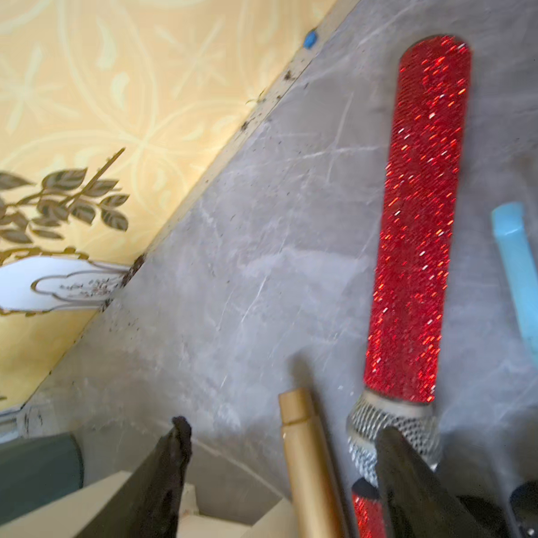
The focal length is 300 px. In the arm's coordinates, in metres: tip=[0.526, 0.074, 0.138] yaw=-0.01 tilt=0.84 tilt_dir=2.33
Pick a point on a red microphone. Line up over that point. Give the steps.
Red microphone: at (419, 223)
Spot straight below the gripper: (378, 383)
Offset right in the image ≈ 0.024 m
Offset up in the image ≈ 0.081 m
Image right, in the arm's axes = (cos(yaw), sin(yaw)) = (cos(-0.01), sin(-0.01)) = (1.000, -0.010)
Image up, in the arm's axes = (-sin(yaw), cos(yaw)) = (0.010, 1.000)
Move = offset right × image right + offset up × image up = 0.024 × (1.000, -0.010) + 0.081 × (0.010, 1.000) = (0.025, 0.081) m
Goal = tip + move = (0.526, 0.074) + (0.025, 0.081) = (0.551, 0.155) m
Distance to move = √(0.025² + 0.081²) = 0.085 m
Lined up before the move (within 0.02 m)? 0.085 ≥ 0.02, so no
